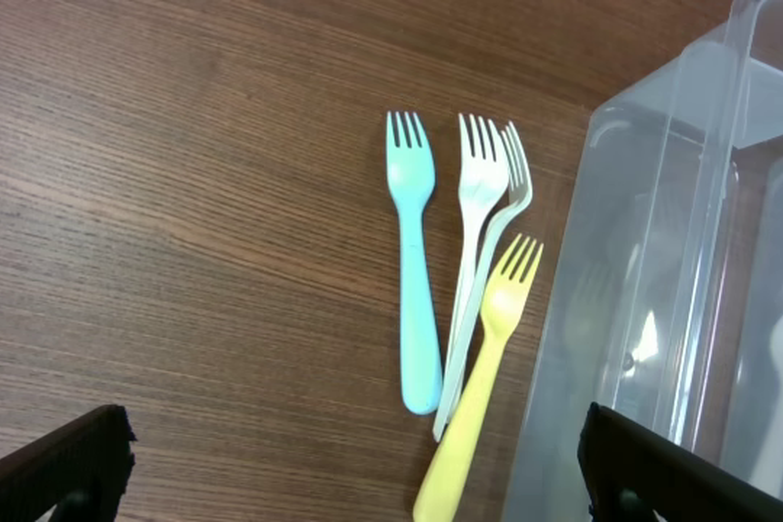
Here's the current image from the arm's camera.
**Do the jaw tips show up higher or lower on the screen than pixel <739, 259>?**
lower

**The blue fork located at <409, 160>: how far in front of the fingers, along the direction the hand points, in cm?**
17.0 centimeters

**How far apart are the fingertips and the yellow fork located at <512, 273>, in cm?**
18.6 centimeters

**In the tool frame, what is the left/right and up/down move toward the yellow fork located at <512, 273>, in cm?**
right: 8.5 centimeters; down: 4.7 centimeters

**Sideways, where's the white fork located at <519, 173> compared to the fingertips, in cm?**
right: 8.7 centimeters

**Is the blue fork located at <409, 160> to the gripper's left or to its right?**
right

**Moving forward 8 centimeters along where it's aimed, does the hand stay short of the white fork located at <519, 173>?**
yes

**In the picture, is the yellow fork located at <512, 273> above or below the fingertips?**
above

